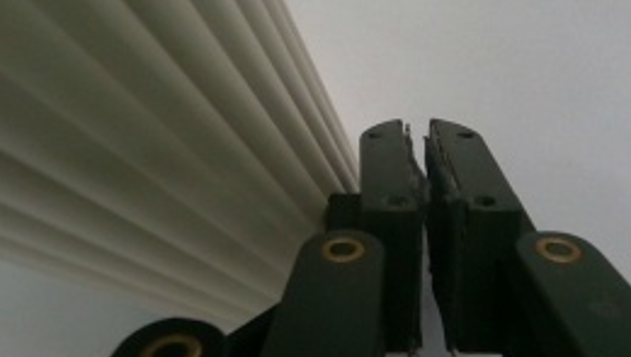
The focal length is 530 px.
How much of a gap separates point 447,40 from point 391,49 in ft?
0.05

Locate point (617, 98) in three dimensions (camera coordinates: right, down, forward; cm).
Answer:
(6.9, -1.8, 11.3)

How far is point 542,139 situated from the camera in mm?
114

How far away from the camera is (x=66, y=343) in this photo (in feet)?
0.42

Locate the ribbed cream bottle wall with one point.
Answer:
(64, 61)

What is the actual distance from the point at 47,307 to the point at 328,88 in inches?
3.31

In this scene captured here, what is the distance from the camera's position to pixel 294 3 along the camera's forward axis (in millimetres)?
149

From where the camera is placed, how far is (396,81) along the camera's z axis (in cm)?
13.0

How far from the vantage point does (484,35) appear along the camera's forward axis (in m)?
0.13

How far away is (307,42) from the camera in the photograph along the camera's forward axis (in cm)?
14.2

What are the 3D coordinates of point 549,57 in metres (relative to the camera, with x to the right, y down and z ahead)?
(0.057, -0.029, 0.121)

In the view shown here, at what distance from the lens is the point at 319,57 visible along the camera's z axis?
139 mm

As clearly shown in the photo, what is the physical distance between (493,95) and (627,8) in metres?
0.04

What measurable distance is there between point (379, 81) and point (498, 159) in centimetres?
3.6

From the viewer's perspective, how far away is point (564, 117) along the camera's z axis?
11.5 centimetres
